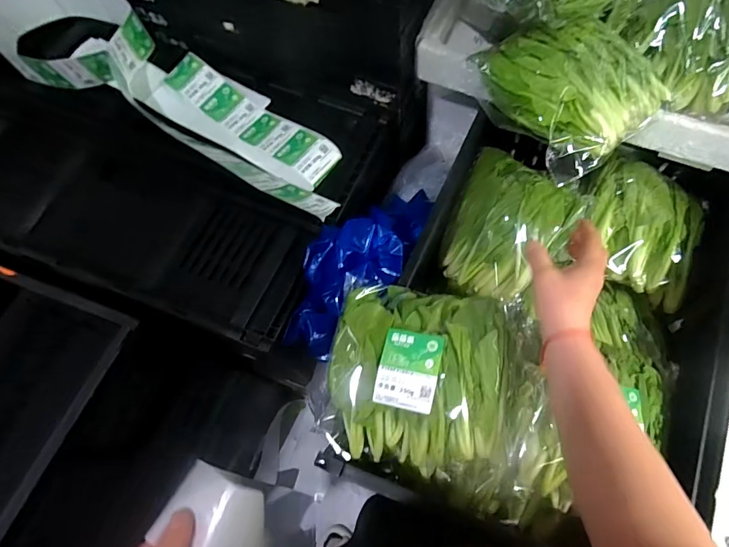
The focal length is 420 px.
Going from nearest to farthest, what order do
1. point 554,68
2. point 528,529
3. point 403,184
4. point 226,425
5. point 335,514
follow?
point 554,68
point 528,529
point 403,184
point 226,425
point 335,514

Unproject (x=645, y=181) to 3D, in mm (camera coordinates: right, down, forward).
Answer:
(407, -131, 568)

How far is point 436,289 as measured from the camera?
0.686 metres

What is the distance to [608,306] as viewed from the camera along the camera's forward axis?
0.558 metres

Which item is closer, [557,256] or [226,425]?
[557,256]

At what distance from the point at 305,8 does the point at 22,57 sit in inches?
17.37

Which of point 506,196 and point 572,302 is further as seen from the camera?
point 506,196

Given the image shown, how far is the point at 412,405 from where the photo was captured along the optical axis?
1.336 ft

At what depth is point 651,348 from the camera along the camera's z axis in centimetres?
52.7

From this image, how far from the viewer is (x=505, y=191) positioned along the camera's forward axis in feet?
1.851

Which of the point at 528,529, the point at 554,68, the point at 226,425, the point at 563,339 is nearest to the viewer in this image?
the point at 563,339

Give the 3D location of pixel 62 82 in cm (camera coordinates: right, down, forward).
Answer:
(-44.5, -28.2, 71.1)

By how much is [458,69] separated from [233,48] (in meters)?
0.345

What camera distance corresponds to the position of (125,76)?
70.6 cm

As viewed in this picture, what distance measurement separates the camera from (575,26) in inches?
19.34

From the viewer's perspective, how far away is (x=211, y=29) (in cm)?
67.9

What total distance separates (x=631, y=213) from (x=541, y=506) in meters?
0.423

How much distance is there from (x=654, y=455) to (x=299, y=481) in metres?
1.068

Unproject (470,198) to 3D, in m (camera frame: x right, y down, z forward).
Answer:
(0.159, -0.107, 0.605)

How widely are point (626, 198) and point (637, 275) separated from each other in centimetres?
11.1

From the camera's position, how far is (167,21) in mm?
706

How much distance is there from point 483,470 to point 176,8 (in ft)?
2.478
